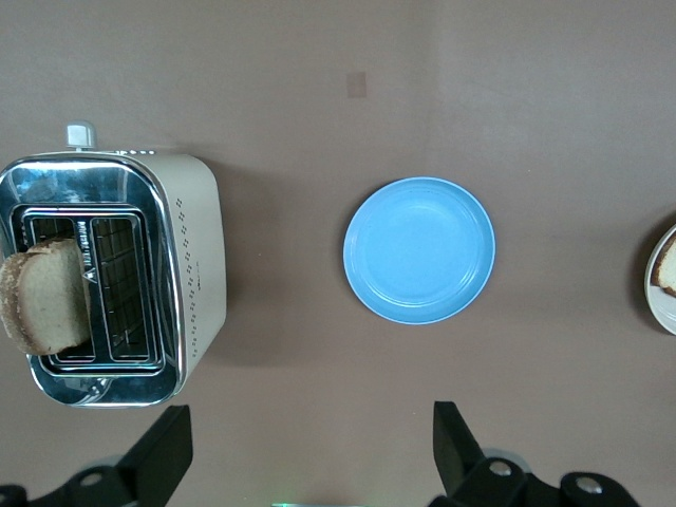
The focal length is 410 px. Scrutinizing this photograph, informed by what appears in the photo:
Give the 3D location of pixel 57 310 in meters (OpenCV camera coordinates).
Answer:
(-0.255, 0.046, 0.364)

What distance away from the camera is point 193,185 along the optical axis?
436mm

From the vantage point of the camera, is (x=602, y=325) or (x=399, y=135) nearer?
(x=399, y=135)

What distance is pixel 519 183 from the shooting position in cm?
53.5

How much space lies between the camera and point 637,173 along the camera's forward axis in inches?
21.04

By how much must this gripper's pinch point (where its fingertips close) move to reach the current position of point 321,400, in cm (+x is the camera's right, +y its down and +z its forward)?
(-1.9, 15.2, 44.9)

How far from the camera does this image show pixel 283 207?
538mm

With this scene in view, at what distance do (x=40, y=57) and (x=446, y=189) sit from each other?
51.9 cm

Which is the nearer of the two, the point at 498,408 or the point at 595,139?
the point at 595,139

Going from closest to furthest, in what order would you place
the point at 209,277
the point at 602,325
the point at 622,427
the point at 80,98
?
1. the point at 209,277
2. the point at 80,98
3. the point at 602,325
4. the point at 622,427

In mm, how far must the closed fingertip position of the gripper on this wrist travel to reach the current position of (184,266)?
272

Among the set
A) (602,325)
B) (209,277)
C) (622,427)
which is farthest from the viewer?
(622,427)

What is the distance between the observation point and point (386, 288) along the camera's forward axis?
563mm

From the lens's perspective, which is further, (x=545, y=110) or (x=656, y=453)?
(x=656, y=453)

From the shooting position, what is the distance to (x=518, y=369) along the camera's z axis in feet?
1.983

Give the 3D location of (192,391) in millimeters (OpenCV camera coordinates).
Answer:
(-221, 198, 606)

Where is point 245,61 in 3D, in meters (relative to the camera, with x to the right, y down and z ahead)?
(-0.116, -0.238, 0.492)

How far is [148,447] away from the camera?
0.119 meters

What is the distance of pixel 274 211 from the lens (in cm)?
54.0

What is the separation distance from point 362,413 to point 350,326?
144 mm

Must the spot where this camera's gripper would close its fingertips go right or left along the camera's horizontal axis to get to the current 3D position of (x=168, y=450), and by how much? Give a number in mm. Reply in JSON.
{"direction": "left", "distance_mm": 45}

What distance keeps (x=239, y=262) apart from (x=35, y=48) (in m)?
0.349

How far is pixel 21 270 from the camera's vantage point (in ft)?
1.085

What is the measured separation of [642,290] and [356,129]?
463 mm

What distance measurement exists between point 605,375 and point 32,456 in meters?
0.887

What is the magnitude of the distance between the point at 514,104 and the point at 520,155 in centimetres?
6.5

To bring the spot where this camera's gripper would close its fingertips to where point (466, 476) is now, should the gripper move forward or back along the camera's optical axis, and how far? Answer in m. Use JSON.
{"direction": "back", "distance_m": 0.053}
